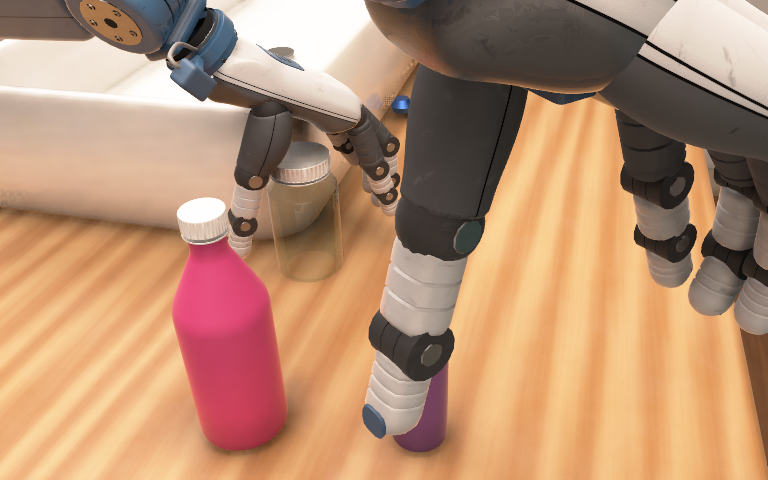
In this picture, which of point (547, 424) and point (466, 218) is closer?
point (466, 218)

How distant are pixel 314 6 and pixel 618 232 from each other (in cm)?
91.9

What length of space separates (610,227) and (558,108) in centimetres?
32.5

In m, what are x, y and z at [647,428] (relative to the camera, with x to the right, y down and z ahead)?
(0.205, 0.147, 0.558)

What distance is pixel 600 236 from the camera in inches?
30.70

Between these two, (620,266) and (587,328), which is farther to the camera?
(620,266)

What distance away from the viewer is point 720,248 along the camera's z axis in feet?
1.07

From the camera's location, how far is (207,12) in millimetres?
579

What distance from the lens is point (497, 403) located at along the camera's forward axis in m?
0.58

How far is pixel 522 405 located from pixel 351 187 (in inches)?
15.65

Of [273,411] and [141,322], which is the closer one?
[273,411]

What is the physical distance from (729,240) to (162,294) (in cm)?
55.6

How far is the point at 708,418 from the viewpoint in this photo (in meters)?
0.56

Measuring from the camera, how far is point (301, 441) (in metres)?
0.56

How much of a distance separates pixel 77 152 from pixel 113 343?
24.8 cm

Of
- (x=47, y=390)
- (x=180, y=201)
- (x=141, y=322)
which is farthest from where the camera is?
(x=180, y=201)

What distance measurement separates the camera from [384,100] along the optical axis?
1049mm

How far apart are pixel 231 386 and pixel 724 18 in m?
0.42

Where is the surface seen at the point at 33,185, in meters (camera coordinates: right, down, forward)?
(-0.411, -0.064, 0.838)

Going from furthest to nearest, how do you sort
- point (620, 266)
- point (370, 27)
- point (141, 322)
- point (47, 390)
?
point (370, 27), point (620, 266), point (141, 322), point (47, 390)

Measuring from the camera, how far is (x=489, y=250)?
2.512 feet

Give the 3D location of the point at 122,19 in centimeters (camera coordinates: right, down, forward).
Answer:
(-19.3, -16.3, 52.8)

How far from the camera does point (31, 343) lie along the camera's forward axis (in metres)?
0.67
